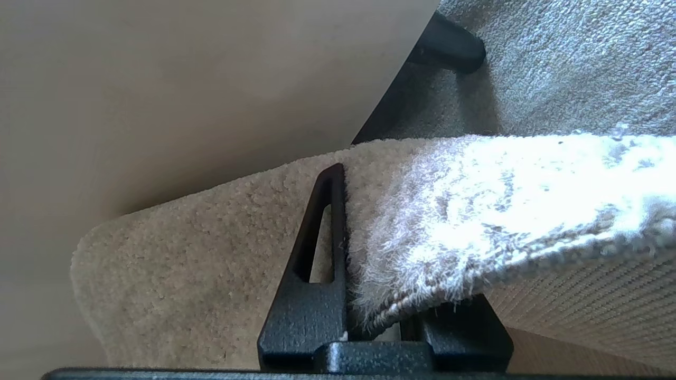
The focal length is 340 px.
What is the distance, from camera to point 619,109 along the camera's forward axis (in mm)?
251

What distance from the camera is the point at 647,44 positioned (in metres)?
0.235

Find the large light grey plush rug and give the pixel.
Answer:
(501, 211)

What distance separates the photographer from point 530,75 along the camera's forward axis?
11.49 inches

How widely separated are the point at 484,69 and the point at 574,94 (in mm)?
80

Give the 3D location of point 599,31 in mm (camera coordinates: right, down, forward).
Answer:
(196, -121, 253)

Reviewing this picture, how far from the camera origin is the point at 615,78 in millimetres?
250

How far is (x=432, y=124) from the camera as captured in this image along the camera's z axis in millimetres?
363

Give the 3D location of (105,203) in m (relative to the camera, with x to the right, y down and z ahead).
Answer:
(-0.121, 0.006, 0.173)

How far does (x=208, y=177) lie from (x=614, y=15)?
308 mm

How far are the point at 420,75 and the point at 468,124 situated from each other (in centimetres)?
7.7

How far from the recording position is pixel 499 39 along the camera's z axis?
305 mm

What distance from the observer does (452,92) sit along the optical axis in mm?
343

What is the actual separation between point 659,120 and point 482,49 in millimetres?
145

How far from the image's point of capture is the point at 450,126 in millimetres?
351
